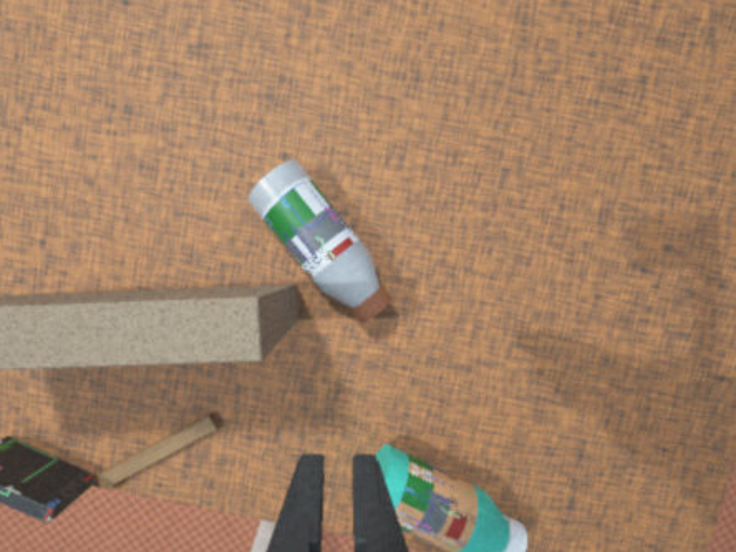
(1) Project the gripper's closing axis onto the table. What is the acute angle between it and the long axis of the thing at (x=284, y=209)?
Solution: Around 51 deg.
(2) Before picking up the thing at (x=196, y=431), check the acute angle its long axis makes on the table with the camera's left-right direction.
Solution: Around 28 deg.
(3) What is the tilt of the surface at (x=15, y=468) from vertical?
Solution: Around 0 deg.
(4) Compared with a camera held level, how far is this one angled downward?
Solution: Around 86 deg.
